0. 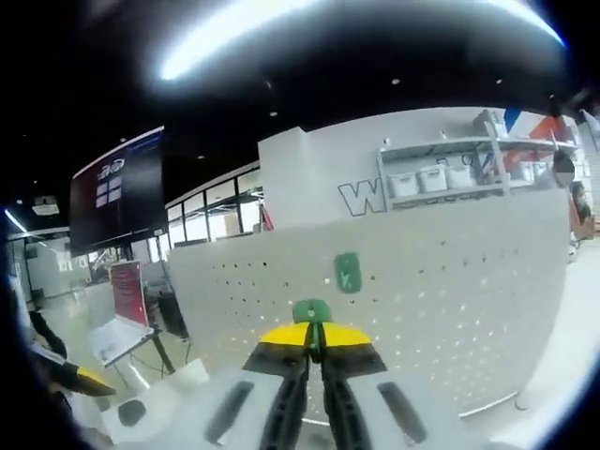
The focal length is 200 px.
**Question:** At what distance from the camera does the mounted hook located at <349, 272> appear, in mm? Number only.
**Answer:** 205

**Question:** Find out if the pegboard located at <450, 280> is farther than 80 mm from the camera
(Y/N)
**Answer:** Y.

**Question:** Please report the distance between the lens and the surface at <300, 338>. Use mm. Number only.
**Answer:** 85

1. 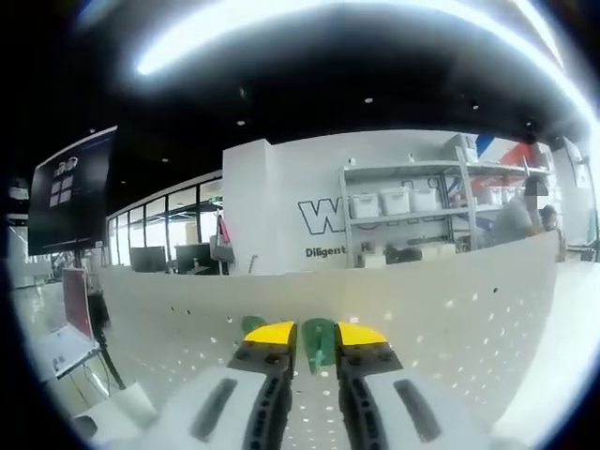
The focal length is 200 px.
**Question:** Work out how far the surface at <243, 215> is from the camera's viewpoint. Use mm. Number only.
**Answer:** 2594

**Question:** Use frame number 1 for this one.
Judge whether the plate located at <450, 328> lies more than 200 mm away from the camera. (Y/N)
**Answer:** N.

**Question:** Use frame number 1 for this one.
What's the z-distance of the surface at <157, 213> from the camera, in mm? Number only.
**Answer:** 3819

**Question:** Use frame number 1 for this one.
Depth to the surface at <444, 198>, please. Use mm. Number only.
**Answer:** 2281

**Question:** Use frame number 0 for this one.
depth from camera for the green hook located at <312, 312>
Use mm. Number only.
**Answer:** 123

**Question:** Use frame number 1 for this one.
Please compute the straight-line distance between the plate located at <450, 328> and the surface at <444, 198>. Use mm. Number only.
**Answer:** 2819

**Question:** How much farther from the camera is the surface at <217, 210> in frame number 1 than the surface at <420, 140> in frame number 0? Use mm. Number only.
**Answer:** 1259

